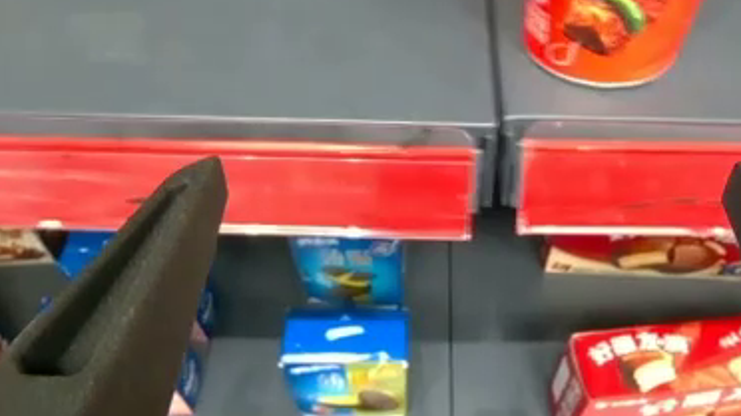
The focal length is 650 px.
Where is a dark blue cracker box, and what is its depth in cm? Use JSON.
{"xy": [345, 347], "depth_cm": 49.8}
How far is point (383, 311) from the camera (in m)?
0.522
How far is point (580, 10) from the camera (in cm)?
24.8
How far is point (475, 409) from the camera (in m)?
0.593
